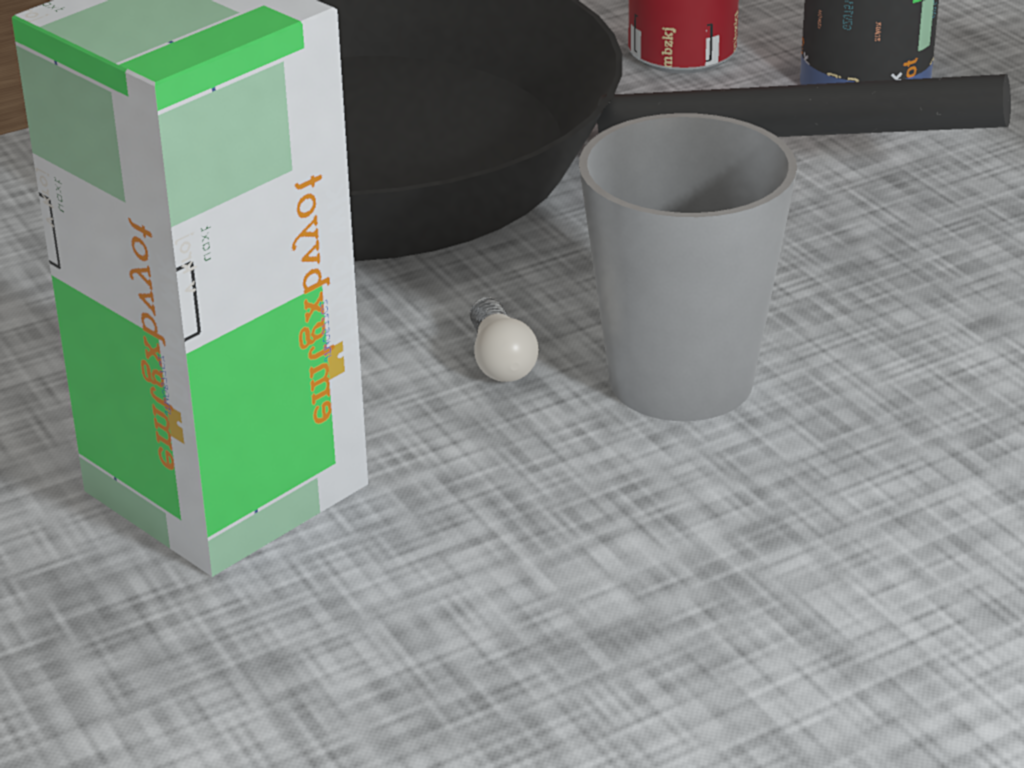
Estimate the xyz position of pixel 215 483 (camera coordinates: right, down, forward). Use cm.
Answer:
(-9.9, 3.3, 75.2)

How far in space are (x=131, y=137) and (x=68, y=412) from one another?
0.641 ft

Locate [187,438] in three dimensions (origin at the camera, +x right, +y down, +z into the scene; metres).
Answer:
(-0.107, 0.018, 0.741)

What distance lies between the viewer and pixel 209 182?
0.697m

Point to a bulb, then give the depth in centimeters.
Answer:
(502, 342), 85.1 centimeters

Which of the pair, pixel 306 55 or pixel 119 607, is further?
pixel 119 607

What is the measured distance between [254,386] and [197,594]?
0.075 meters

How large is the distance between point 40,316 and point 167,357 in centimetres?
20.1

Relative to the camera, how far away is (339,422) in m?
0.787

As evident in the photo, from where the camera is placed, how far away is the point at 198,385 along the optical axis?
0.728 metres

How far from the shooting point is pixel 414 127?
3.395 feet

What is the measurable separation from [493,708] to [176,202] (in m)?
0.187

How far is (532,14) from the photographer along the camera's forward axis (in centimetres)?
106.6

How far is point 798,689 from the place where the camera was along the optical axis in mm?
718

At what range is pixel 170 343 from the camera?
2.371 feet

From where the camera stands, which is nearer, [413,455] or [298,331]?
[298,331]

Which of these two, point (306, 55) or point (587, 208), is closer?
point (306, 55)

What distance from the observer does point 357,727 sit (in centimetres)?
70.7
